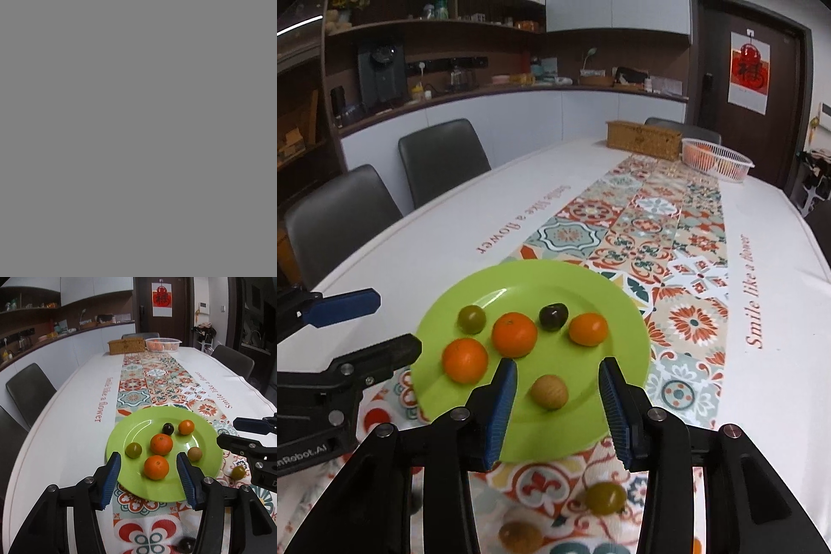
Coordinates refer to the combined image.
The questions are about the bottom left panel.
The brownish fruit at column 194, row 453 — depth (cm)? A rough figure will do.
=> Approximately 21 centimetres.
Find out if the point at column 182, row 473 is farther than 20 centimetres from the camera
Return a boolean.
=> False
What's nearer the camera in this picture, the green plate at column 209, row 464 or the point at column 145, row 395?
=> It looks like the green plate at column 209, row 464 is nearer.
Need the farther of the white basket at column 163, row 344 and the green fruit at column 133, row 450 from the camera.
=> the white basket
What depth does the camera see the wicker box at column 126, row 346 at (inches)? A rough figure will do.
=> About 33 inches.
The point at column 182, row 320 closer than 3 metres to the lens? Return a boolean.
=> True
